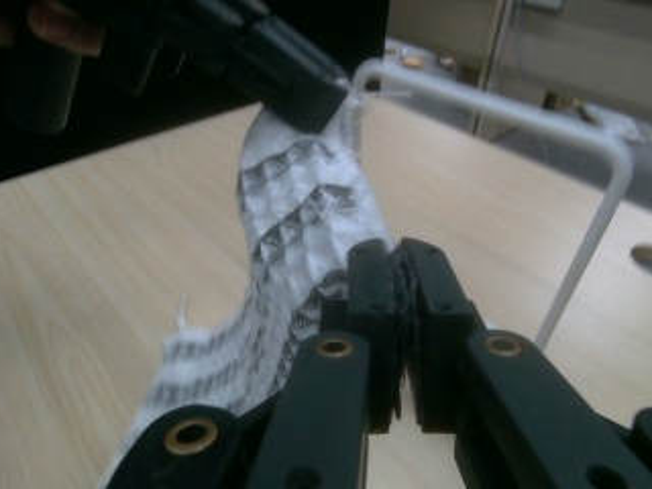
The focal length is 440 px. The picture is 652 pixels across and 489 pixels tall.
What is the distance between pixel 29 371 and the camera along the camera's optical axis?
0.32 metres

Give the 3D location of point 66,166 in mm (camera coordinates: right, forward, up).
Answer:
(-300, 528, 91)

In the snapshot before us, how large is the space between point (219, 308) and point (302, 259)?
261mm

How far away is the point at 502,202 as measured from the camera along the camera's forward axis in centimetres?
48.1

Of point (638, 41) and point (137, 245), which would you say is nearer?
point (137, 245)

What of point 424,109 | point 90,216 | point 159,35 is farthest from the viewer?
point 424,109

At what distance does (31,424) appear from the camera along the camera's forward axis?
0.29 metres

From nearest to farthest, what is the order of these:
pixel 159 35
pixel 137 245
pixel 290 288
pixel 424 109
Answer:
1. pixel 290 288
2. pixel 159 35
3. pixel 137 245
4. pixel 424 109

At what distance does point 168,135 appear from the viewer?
1.937ft

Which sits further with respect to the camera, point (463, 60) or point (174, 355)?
point (463, 60)

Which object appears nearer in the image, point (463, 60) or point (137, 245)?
point (137, 245)

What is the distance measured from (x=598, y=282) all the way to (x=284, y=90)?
355mm

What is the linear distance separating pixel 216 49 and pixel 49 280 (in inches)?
12.58

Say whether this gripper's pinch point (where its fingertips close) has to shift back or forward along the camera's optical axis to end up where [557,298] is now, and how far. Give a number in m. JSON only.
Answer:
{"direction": "forward", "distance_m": 0.129}

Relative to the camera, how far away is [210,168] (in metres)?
0.53

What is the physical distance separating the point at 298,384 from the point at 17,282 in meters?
0.41

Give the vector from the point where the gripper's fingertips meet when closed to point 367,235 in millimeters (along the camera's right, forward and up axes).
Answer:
(-3, 9, 9)

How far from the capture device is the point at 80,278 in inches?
15.34

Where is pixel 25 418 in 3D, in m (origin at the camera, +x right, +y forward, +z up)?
(-0.193, 0.294, -0.112)

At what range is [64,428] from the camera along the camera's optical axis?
288 millimetres

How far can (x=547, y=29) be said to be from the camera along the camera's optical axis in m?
1.45

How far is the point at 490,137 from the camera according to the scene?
1869 millimetres

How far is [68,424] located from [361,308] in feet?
0.96

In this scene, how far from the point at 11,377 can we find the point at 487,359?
356 millimetres

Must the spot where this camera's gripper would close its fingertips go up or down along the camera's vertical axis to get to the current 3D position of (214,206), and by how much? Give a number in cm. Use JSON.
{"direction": "up", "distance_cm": 4.6}

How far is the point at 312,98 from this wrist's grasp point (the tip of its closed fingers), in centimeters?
8.3

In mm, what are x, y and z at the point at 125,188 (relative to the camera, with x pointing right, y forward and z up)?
(-219, 496, 61)
